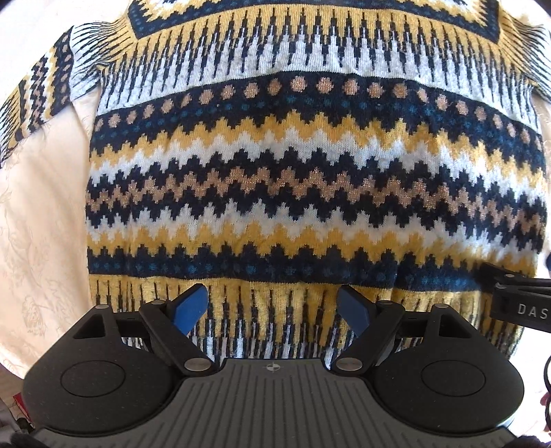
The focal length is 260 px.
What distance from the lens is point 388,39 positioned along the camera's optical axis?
13.9 centimetres

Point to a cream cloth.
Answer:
(41,213)

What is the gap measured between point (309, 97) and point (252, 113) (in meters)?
0.039

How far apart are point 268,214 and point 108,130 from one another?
154 millimetres

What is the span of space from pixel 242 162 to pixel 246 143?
0.044 feet

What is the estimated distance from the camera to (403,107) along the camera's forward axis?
0.137 m

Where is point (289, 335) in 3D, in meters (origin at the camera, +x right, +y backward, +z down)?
(0.010, -0.157, 0.068)

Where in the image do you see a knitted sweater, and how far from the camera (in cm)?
(309, 179), 15.2 cm

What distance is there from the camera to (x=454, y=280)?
0.136 m

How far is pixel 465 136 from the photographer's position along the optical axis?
0.422 feet

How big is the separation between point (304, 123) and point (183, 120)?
0.286 ft

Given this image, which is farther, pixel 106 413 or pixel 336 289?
pixel 336 289

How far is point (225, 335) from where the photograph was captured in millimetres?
163

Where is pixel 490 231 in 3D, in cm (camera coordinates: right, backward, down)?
(15.0, -13.0, 0.1)

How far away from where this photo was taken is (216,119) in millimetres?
162

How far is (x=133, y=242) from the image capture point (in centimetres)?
16.8

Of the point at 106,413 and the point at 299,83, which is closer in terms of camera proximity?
the point at 106,413

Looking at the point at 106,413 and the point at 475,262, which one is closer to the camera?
the point at 106,413

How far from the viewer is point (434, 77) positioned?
13.2 cm
